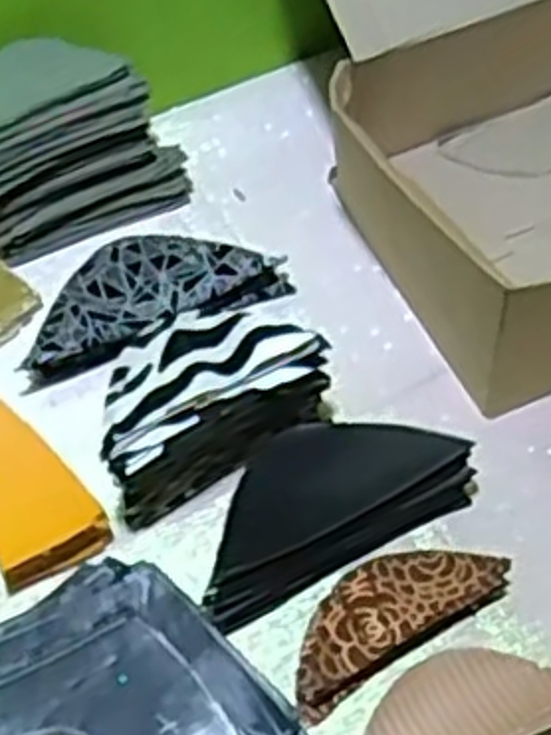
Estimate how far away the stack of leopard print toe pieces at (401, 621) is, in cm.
57.3
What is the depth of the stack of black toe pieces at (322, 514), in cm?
59.3
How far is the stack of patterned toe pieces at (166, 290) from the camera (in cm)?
67.8
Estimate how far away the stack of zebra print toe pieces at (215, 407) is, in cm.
60.4
